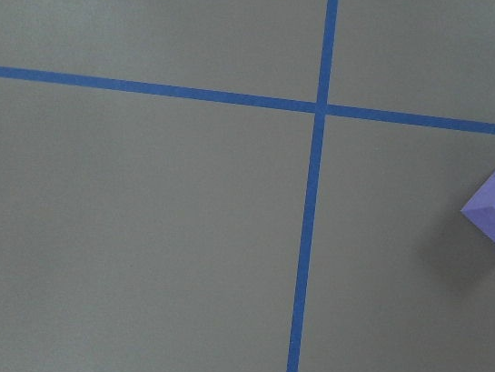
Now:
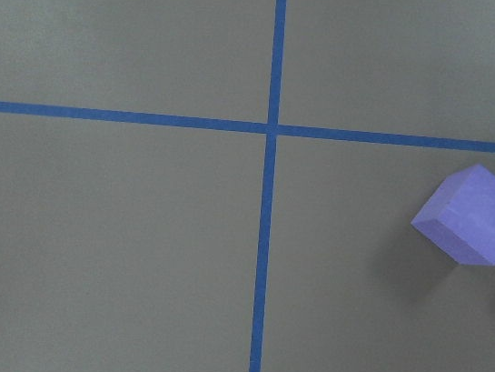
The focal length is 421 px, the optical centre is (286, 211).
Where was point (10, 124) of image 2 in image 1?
[60, 95]
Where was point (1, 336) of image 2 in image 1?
[47, 304]
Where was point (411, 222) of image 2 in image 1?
[462, 210]
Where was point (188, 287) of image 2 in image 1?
[231, 265]
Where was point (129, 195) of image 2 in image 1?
[175, 170]
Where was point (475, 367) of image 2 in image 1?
out of view
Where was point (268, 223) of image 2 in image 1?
[313, 204]
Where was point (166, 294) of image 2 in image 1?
[209, 271]
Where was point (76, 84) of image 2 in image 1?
[126, 56]
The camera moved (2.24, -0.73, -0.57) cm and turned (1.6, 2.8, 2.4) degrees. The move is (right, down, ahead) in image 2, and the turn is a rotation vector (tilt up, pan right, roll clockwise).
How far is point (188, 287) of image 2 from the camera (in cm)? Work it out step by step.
Same point in image 1: (231, 265)
Lens distortion: small
Without the rotation = (231, 265) rotated by (-1.6, -2.8, -2.4) degrees = (212, 280)
Disparity in x = 212 - 188 = 24 px
Pixels from centre = 212 - 286 = -74 px
Depth = (focal length · move right - pixels from centre · move ahead) / disparity = (421 · 2.24 - (-74) · (-0.57)) / 24 = (943.04 - 42.18) / 24 = 900.86 / 24 = 37.5 cm
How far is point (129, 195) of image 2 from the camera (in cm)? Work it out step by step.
Same point in image 1: (175, 170)
Lens distortion: small
Without the rotation = (175, 170) rotated by (-1.6, -2.8, -2.4) degrees = (152, 187)
Disparity in x = 152 - 129 = 23 px
Pixels from centre = 152 - 286 = -134 px
Depth = (focal length · move right - pixels from centre · move ahead) / disparity = (421 · 2.24 - (-134) · (-0.57)) / 23 = (943.04 - 76.38) / 23 = 866.66 / 23 = 37.7 cm
